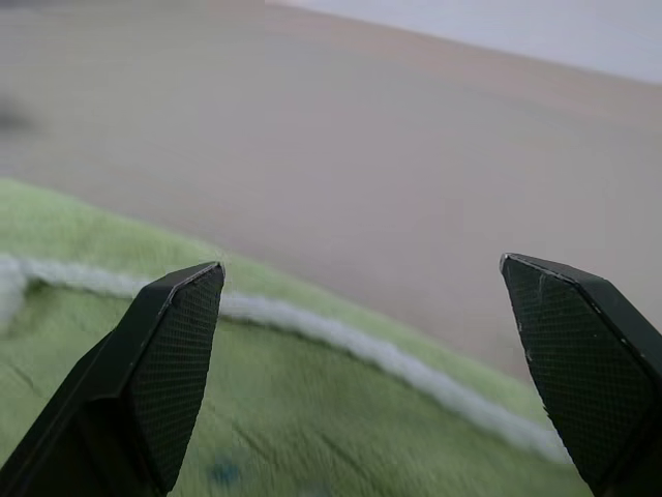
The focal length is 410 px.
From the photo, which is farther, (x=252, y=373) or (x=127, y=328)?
(x=252, y=373)

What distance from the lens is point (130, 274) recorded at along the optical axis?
16.8 centimetres

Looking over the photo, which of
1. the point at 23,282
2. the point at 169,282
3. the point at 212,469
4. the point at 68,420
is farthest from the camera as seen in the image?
the point at 23,282

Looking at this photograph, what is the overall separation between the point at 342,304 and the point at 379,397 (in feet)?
0.122

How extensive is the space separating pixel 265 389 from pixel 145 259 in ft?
0.264

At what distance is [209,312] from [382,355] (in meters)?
0.073

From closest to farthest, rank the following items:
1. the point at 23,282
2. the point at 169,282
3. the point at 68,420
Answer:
the point at 68,420, the point at 169,282, the point at 23,282

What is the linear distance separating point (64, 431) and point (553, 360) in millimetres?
84

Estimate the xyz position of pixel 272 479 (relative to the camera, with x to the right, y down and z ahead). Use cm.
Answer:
(-1.5, 6.7, 11.8)

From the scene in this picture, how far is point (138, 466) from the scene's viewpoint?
0.064 metres

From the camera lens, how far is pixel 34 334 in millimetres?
151

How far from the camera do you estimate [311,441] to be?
12.6 centimetres

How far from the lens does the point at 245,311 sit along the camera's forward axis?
6.16 inches

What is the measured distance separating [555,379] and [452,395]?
0.062 m

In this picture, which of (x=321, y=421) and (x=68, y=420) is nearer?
(x=68, y=420)

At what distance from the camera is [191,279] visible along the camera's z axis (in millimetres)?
85

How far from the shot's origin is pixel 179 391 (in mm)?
74

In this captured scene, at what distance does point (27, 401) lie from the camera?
132mm

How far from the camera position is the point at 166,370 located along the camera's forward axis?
6.8 centimetres

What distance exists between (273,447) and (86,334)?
0.275 feet

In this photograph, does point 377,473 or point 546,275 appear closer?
point 546,275

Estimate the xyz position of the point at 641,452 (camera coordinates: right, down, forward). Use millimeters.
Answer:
(47, 31, 61)

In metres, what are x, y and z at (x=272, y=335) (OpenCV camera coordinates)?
(-0.020, 0.033, 0.153)
